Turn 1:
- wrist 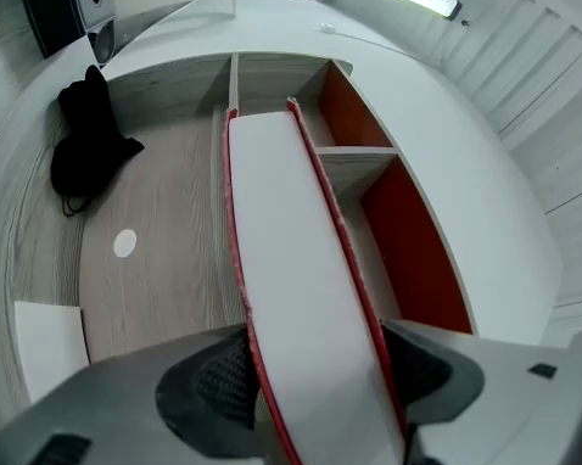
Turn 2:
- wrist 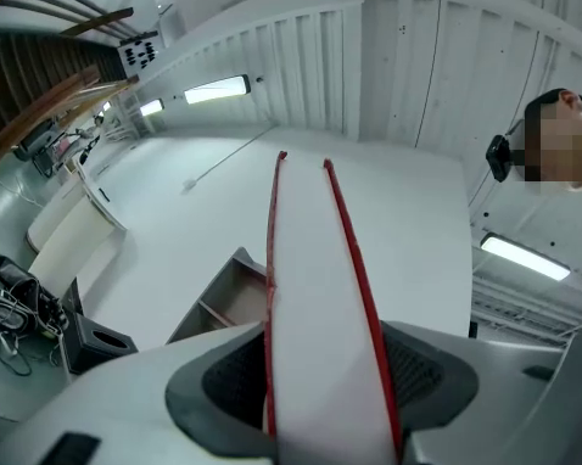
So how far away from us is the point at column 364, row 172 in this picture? 47.5 inches
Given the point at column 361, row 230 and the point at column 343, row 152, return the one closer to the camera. the point at column 361, row 230
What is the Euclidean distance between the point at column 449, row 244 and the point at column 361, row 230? 18.8 inches
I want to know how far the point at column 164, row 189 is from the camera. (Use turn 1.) 12.8 inches
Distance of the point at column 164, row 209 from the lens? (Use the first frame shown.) 12.2 inches
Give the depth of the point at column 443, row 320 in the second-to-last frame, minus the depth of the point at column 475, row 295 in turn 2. -65.4 inches
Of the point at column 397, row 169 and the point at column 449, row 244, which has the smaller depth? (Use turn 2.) the point at column 449, row 244
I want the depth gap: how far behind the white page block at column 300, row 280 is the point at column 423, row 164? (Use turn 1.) 13.8 inches
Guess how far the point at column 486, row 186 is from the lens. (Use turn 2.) 43.1 inches
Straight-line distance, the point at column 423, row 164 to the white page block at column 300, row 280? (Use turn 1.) 22.8 inches
